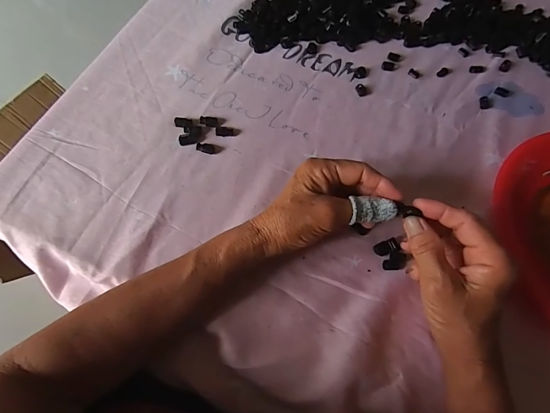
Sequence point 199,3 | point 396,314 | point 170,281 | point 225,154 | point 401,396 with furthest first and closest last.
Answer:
1. point 199,3
2. point 225,154
3. point 396,314
4. point 401,396
5. point 170,281

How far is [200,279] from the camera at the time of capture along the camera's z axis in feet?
0.913

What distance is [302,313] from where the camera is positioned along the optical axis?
1.062ft

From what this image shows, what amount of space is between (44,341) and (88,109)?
0.898ft

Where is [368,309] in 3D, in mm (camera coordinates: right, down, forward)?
(88, 98, 328)

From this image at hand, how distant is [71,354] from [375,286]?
0.886ft

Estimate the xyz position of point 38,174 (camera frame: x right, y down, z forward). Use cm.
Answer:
(-25.8, -3.5, 34.9)

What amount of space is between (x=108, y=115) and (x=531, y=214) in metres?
0.496

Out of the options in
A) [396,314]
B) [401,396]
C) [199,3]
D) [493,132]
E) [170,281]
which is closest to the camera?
[170,281]

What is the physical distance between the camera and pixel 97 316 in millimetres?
253

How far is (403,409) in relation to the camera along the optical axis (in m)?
0.300

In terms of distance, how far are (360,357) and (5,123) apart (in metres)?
0.792

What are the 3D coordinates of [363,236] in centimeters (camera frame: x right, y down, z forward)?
(9.2, 3.2, 36.4)

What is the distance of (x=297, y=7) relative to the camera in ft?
1.564

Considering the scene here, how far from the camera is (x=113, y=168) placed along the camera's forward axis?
0.364 m

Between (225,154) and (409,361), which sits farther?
(225,154)

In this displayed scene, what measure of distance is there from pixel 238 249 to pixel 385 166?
8.50 inches

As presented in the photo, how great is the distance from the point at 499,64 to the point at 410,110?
15.8 cm

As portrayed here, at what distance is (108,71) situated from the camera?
1.374 feet

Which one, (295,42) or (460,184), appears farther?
(295,42)

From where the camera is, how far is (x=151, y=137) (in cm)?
38.5

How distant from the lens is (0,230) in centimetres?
32.5

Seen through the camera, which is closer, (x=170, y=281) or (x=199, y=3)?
(x=170, y=281)
